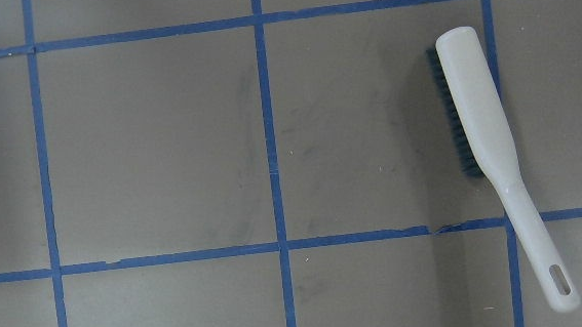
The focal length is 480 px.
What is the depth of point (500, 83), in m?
0.49
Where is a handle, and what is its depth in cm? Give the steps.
Location: (563, 296)
Edge pixels: (527, 253), (551, 242)
Size in pixels = √((551 - 527)² + (253 - 242)²) = 26 px
Physical size ≈ 2.2 cm
Depth = focal length × physical size / size in pixels = 480 × 2.2 / 26 = 40.6 cm
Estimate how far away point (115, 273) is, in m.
0.51
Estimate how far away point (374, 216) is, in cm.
50.0
